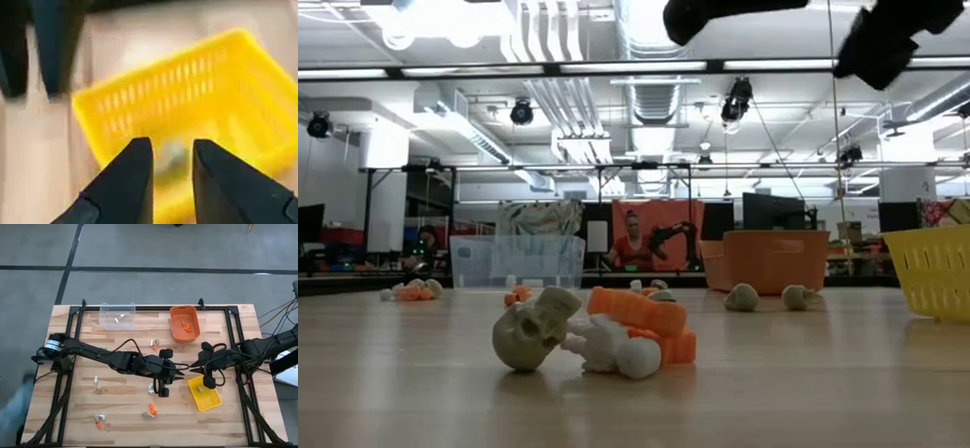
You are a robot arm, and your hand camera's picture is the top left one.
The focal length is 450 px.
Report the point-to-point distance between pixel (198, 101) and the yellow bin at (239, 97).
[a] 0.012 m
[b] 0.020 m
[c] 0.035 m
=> c
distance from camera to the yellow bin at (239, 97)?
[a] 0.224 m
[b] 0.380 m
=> b
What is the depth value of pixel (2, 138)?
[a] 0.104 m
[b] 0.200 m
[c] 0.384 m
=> c
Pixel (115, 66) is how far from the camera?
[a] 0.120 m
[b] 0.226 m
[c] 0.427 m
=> c
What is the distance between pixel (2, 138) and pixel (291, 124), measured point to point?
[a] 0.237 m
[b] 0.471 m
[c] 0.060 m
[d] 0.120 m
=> a
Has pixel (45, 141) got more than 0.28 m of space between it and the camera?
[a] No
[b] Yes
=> b
